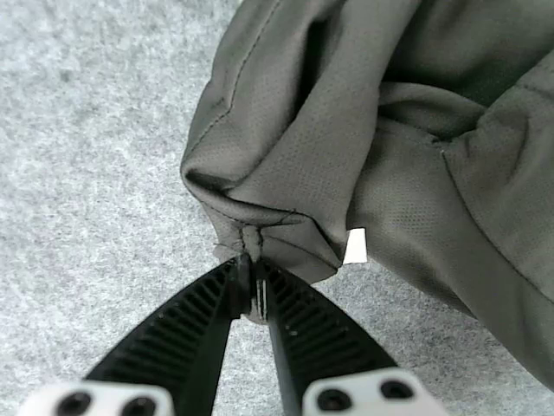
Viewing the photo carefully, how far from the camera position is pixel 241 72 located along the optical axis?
125 millimetres

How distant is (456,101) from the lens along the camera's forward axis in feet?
0.457

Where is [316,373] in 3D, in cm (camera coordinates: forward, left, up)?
(8.2, -1.0, -3.5)

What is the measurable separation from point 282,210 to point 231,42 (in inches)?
2.37

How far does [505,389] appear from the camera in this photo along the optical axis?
0.685 feet

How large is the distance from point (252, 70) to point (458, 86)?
0.246ft

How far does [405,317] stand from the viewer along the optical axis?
0.629ft

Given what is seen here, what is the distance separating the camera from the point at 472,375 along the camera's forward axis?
205mm

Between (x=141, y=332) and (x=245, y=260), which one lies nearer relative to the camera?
(x=141, y=332)

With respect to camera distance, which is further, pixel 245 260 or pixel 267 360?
pixel 267 360

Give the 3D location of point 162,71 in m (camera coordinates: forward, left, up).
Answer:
(0.144, 0.038, 0.048)

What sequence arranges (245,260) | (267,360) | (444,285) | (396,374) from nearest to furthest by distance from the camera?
(396,374)
(245,260)
(444,285)
(267,360)

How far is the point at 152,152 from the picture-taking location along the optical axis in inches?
6.20

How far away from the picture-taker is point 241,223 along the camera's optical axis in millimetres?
149

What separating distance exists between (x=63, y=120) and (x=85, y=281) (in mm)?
76

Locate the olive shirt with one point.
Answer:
(363, 147)

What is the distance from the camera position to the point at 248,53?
122mm

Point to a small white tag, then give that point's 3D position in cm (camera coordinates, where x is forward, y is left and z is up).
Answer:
[355,247], at (16.5, -3.7, -1.8)

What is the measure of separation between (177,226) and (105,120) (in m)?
0.052
